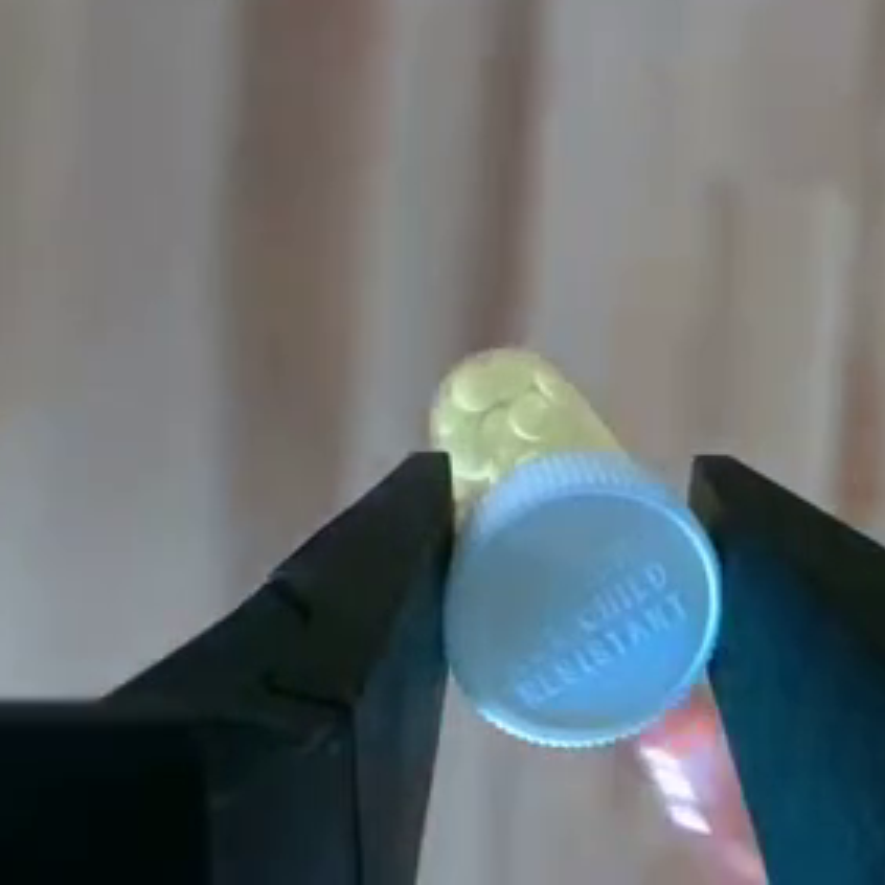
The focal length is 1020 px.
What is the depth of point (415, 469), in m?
0.100
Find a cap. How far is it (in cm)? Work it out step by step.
Position in the image: (585, 582)
Edges: (582, 456), (582, 745)
Size in the image = 745 − 456 = 289 px
Physical size ≈ 2.5 cm
Distance = focal length × physical size / size in the image = 1020 × 2.5 / 289 = 8.8 cm
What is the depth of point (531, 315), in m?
0.285
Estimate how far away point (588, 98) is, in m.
0.283
